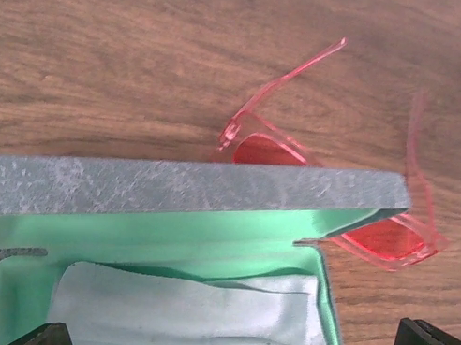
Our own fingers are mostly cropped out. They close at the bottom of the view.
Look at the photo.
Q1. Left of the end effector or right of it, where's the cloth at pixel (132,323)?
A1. I'm going with left.

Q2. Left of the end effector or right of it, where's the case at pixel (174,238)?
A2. I'm going with left.

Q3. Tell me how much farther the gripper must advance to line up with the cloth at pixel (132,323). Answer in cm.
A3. About 5.4 centimeters.

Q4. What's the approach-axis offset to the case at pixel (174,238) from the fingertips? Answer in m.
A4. Approximately 0.072 meters.

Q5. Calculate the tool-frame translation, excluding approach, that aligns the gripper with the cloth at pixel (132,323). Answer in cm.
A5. Go 4.4 centimeters left and 4.2 centimeters down.

